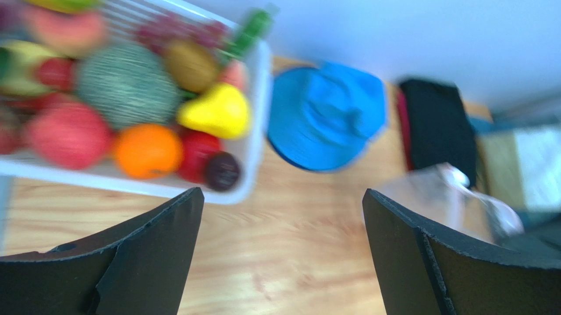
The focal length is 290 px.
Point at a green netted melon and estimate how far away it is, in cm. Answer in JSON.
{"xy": [125, 84], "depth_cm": 31.4}
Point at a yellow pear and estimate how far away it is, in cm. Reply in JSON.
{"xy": [215, 114], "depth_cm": 35.8}
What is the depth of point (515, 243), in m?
0.29
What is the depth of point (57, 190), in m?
0.37
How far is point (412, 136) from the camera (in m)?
0.64
